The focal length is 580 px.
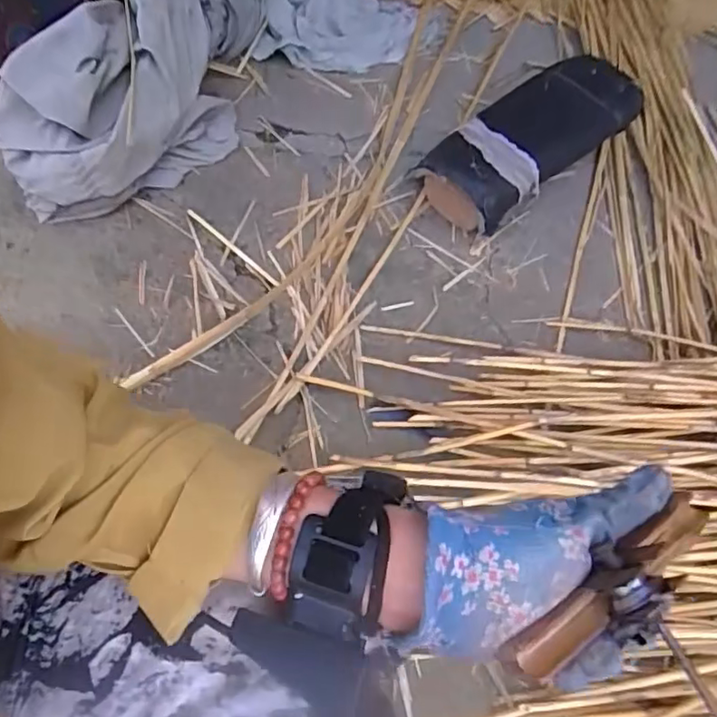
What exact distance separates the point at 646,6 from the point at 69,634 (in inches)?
61.49

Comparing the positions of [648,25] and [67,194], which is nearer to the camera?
[67,194]

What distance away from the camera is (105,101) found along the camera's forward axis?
79.9cm

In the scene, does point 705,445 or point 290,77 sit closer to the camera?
point 705,445

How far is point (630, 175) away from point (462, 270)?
381 millimetres

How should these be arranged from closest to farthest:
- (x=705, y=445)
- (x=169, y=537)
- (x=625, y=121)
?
(x=169, y=537), (x=705, y=445), (x=625, y=121)

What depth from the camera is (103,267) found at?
2.742 ft

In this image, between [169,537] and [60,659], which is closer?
[169,537]

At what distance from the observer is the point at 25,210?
2.717 ft

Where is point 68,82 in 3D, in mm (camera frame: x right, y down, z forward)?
(-414, -389, 783)

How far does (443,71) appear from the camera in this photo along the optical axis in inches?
47.07

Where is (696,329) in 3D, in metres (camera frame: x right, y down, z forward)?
(0.510, -0.043, 0.960)

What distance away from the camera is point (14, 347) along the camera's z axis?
0.232 metres

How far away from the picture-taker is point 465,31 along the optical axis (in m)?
1.309

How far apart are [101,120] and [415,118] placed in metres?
0.545

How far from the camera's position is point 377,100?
3.621 ft

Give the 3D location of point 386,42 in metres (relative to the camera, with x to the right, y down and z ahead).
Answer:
(0.045, -0.627, 1.183)

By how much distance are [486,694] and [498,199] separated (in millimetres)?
672

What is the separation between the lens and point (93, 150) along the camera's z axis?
786 mm

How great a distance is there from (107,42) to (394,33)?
0.676 metres

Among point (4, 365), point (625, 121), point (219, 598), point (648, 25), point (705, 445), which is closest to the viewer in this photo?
point (4, 365)

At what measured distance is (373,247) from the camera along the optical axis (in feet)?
3.132

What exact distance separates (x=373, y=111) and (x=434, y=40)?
307mm
